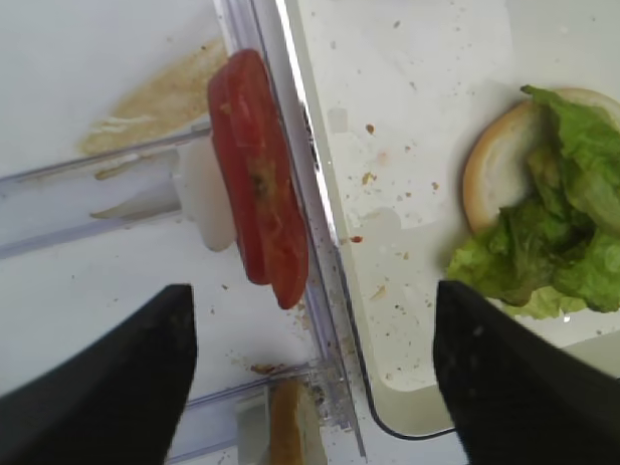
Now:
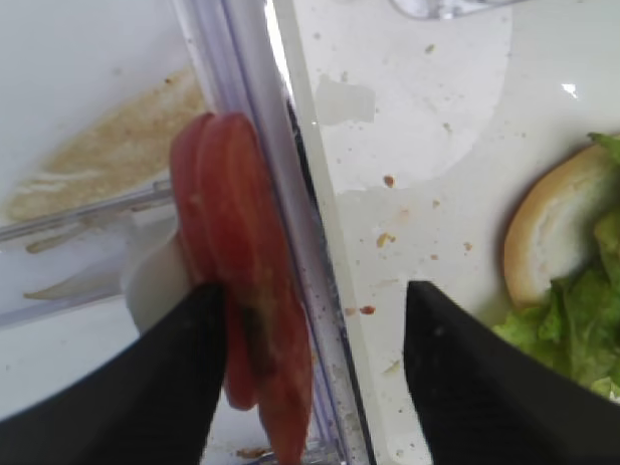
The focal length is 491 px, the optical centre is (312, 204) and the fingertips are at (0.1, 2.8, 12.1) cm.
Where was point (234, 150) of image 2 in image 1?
[251, 72]
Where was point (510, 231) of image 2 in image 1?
[466, 170]
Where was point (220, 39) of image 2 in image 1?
[243, 15]
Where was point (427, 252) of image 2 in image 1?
[403, 190]
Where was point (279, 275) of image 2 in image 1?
[281, 172]
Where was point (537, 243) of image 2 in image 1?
[485, 175]
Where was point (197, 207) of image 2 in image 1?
[225, 111]
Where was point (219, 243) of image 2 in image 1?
[238, 127]
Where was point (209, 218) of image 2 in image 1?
[233, 114]
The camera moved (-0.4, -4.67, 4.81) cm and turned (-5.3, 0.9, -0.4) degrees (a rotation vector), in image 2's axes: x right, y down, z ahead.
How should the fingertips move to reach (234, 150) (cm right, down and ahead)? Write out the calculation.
In image 1: (251, 72)
Lens distortion: small
With the camera's turn undone = (251, 72) rotated by (5.3, -0.9, 0.4) degrees = (242, 21)
Shift in y = 21 − 150 = -129 px
Pixels from centre = 21 − 204 = -183 px
Depth = (focal length × move down − pixels from centre × move ahead) / shift = (491 × (-4.67) − (-183) × 4.81) / (-129) = (-2292.97 − (-880.23)) / (-129) = -1412.74 / (-129) = 11.0 cm
Right of the camera = (x − centre x) × depth / focal length = (234 − 312) × 11.0 / 491 = -1.7 cm
Down from the camera = (y − centre y) × depth / focal length = (150 − 204) × 11.0 / 491 = -1.2 cm
From the fingertips = (right, down, depth) − fingertips = (-1.7, -1.2, 11.0) − (0.1, 2.8, 12.1) = (-1.8, -4.0, -1.1) cm
Between the fingers? no
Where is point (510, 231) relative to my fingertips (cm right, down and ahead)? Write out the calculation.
In image 1: (466, 170)
Lens distortion: small
With the camera's turn undone = (466, 170) rotated by (5.3, -0.9, 0.4) degrees = (460, 125)
Shift in y = 125 − 231 = -106 px
Pixels from centre = 125 − 204 = -79 px
Depth = (focal length × move down − pixels from centre × move ahead) / shift = (491 × (-4.67) − (-79) × 4.81) / (-106) = (-2292.97 − (-379.99)) / (-106) = -1912.98 / (-106) = 18.0 cm
Right of the camera = (x − centre x) × depth / focal length = (510 − 312) × 18.0 / 491 = 7.3 cm
Down from the camera = (y − centre y) × depth / focal length = (231 − 204) × 18.0 / 491 = 1.0 cm
From the fingertips = (right, down, depth) − fingertips = (7.3, 1.0, 18.0) − (0.1, 2.8, 12.1) = (7.2, -1.8, 5.9) cm
Between the fingers? no
